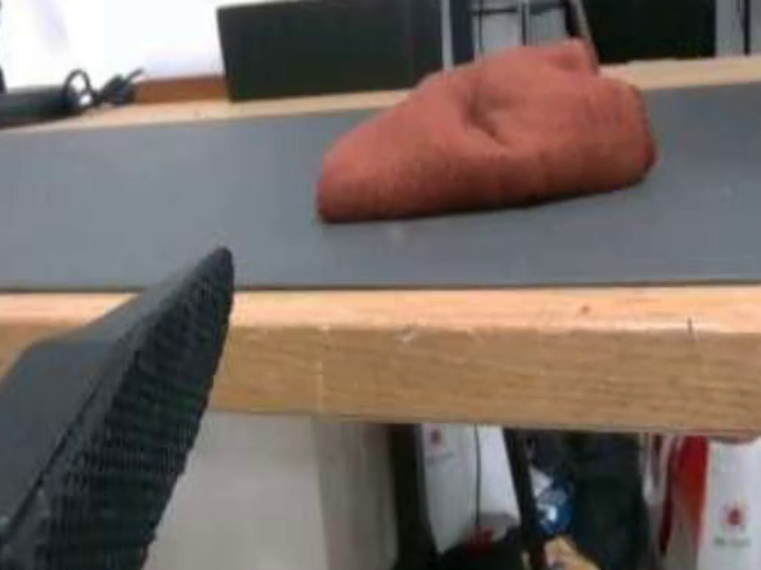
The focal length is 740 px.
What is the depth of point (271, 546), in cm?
105.9
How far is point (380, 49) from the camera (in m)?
0.798
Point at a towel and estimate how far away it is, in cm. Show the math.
Pixel: (490, 135)
Edge pixels: (468, 64), (491, 208)
Span in the image = sqrt((491 - 468)**2 + (208 - 64)**2) = 146 px
Actual span ~ 6.6 cm
Depth = focal length * actual span / span in the image = 740 * 6.6 / 146 = 33.5 cm
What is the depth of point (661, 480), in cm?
131.3
